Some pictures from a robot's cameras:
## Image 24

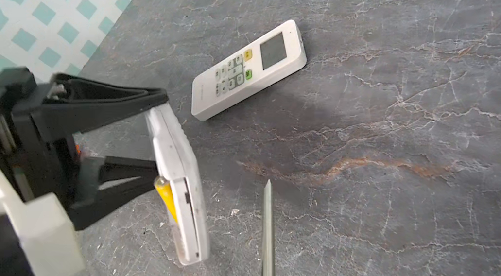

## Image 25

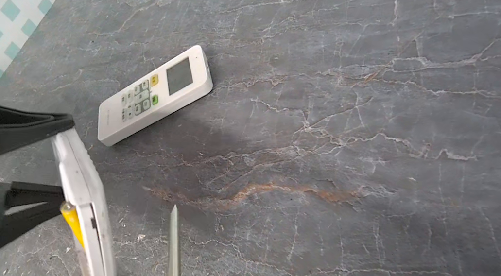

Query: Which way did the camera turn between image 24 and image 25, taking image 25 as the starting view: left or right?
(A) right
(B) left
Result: (B) left
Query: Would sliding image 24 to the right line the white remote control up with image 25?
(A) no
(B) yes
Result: (A) no
